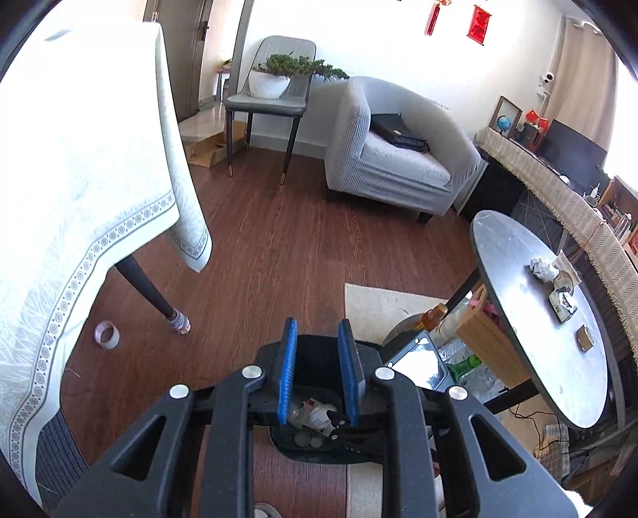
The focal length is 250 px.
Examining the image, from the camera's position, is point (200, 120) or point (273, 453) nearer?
point (273, 453)

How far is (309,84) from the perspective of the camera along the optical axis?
1.137m

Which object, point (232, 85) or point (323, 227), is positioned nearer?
point (323, 227)

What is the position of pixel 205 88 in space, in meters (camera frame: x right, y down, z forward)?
(-1.254, -1.983, 2.029)

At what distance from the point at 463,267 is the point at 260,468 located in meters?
1.257

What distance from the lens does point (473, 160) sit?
92.1 cm

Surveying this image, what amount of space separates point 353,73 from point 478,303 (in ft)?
4.860

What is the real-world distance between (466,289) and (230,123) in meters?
1.239

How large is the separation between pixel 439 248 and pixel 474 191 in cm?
64.6

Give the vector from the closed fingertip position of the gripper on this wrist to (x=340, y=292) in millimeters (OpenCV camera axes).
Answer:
(84, 66, 728)

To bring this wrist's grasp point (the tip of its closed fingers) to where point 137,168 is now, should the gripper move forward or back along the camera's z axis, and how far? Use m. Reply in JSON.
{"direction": "forward", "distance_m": 0.084}

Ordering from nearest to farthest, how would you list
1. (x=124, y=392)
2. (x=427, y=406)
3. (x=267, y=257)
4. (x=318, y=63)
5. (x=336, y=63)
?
(x=427, y=406) → (x=124, y=392) → (x=267, y=257) → (x=318, y=63) → (x=336, y=63)

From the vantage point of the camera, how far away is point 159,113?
8.72 inches

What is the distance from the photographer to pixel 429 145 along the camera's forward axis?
45.54 inches

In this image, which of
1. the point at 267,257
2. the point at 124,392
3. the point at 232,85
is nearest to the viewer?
the point at 124,392

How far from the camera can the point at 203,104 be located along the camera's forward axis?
7.014 feet

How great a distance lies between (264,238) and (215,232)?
7.95 inches

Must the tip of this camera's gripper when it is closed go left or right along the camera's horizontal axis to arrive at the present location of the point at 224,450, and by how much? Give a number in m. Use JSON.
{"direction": "left", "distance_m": 0.023}

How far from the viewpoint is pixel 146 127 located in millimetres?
200

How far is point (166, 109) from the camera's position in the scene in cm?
22.5

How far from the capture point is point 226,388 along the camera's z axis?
69 millimetres

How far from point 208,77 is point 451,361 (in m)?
3.147

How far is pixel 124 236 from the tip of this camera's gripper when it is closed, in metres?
0.269

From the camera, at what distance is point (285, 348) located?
98 millimetres

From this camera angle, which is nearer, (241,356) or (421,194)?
(241,356)

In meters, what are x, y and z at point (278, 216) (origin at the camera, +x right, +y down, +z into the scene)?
(-0.174, -0.213, 1.075)

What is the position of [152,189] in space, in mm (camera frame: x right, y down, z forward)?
(-207, -93, 247)
